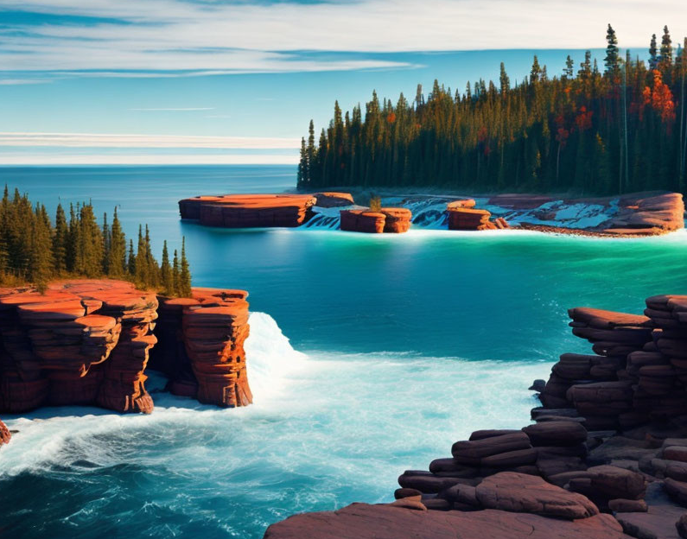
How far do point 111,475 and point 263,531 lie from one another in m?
8.04

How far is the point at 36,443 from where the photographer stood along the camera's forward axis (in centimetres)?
3318

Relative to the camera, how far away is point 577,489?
2016 cm

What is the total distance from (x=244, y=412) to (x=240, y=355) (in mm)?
2841

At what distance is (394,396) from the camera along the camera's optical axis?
4241 centimetres

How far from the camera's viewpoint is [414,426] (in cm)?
3722

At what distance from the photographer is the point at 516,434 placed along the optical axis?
23.5m

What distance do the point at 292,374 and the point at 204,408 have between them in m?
10.3

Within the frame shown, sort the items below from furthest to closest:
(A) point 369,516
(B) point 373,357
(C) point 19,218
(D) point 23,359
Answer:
(B) point 373,357 → (C) point 19,218 → (D) point 23,359 → (A) point 369,516

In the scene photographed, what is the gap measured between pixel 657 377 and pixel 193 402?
21705 millimetres

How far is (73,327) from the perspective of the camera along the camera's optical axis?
110ft

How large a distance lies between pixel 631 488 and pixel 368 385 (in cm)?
2607

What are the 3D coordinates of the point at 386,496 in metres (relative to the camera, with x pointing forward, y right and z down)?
(29.02, 1.60, 8.39)

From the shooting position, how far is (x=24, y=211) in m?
45.0

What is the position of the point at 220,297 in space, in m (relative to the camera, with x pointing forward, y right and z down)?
(42.33, -6.63, 1.52)

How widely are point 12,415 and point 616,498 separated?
27.3 metres

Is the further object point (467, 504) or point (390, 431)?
point (390, 431)

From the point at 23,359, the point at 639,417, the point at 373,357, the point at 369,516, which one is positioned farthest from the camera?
the point at 373,357

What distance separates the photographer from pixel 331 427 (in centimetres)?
3715

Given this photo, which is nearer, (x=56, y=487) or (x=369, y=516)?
(x=369, y=516)

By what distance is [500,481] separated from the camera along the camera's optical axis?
2026 cm

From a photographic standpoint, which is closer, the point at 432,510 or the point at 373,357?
the point at 432,510

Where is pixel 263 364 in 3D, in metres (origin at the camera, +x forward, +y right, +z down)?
(47.01, -4.77, 5.67)
